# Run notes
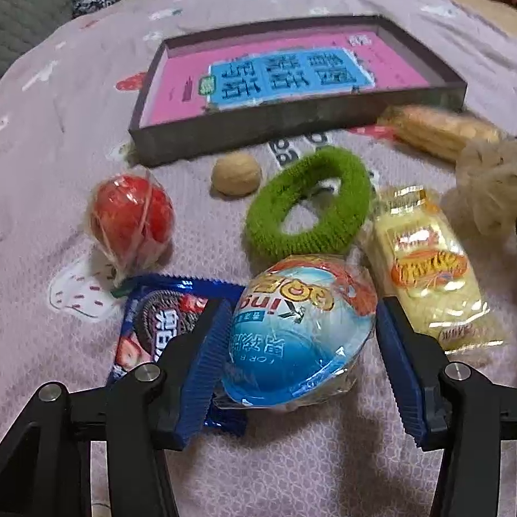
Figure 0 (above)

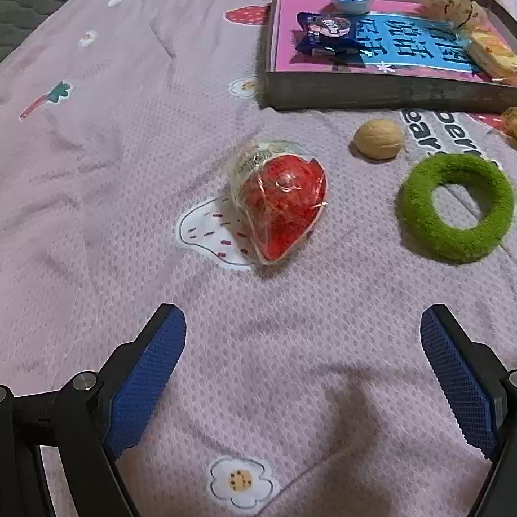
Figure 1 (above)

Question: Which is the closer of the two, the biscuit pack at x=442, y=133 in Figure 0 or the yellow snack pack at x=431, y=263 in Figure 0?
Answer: yellow snack pack

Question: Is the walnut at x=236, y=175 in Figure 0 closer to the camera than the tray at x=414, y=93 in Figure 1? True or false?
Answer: True.

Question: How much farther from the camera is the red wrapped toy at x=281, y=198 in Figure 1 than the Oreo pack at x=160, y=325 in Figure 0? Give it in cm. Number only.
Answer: 3.0

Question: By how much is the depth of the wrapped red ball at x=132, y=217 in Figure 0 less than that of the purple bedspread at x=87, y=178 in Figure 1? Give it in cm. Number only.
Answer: 6.7

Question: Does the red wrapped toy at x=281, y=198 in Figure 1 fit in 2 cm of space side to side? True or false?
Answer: False.

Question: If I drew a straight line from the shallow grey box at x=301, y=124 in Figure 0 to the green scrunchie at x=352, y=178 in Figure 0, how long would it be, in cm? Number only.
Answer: 11.2

